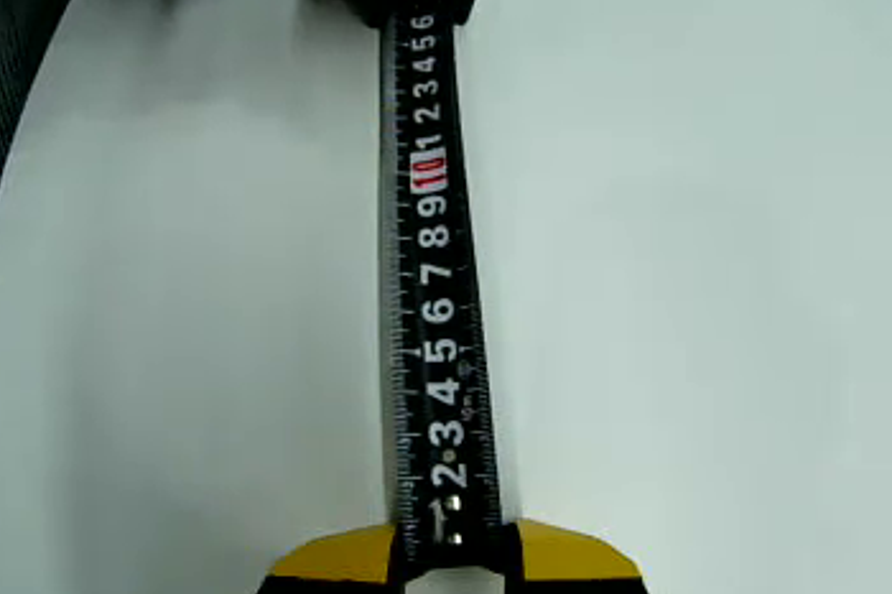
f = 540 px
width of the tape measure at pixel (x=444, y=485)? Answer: 0.9 inches
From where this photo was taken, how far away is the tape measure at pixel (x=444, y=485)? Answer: 4.3 inches
